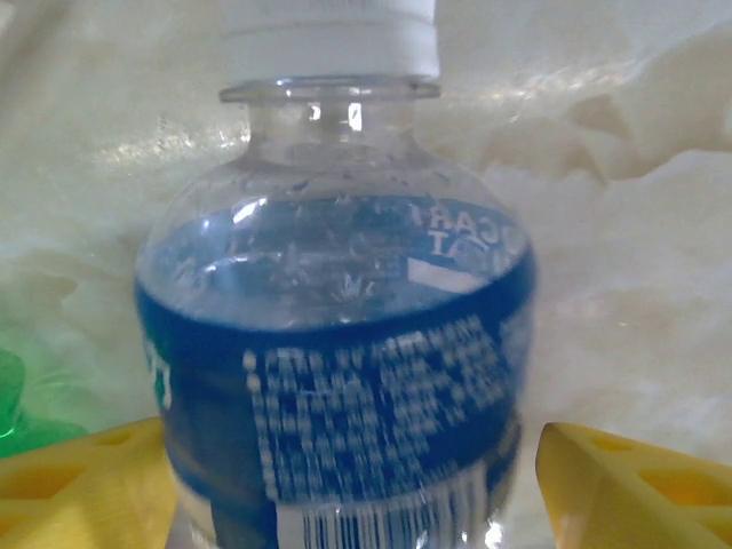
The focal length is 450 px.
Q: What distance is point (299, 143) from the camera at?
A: 8.9 centimeters
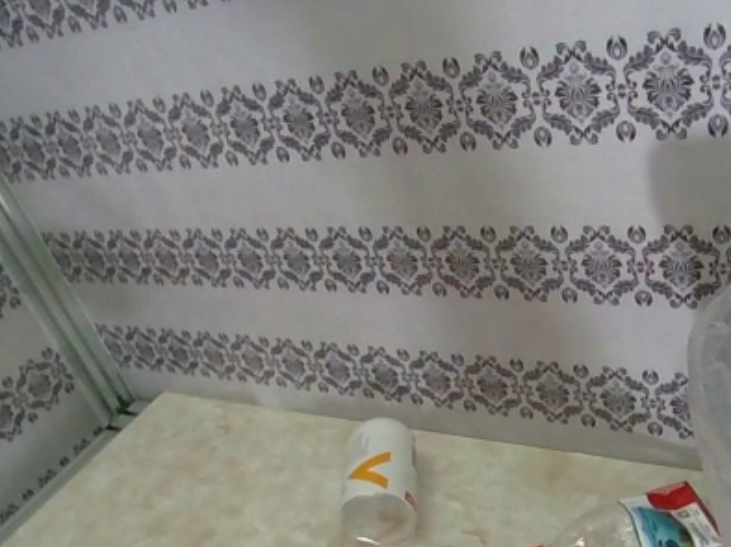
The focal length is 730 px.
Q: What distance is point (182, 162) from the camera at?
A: 72.4 centimeters
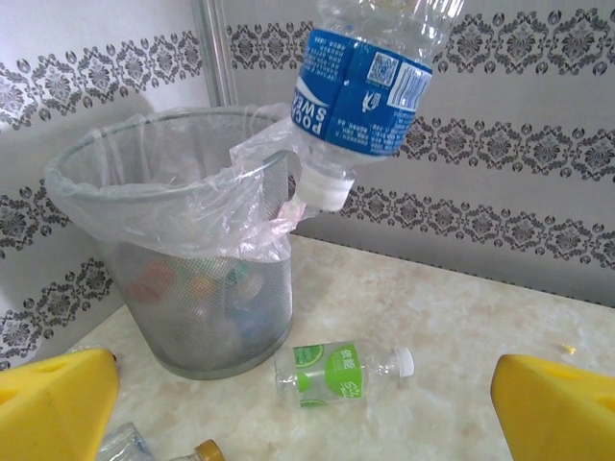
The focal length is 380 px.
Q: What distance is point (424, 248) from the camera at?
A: 68.3 centimeters
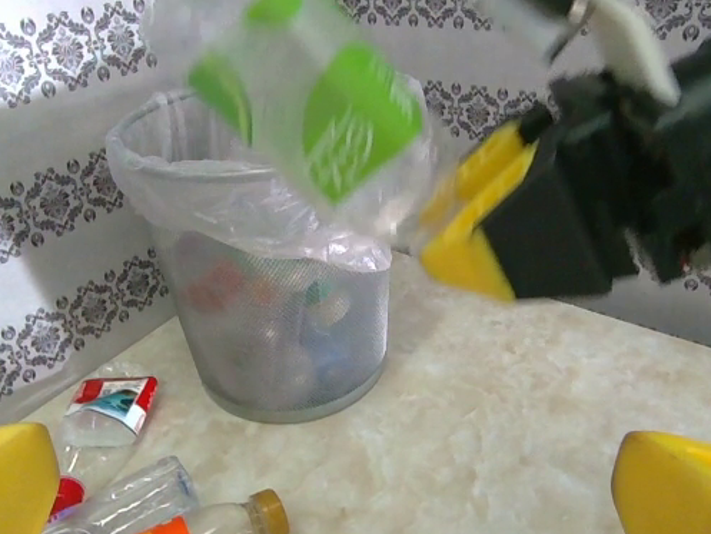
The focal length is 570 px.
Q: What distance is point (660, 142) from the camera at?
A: 17.5 centimeters
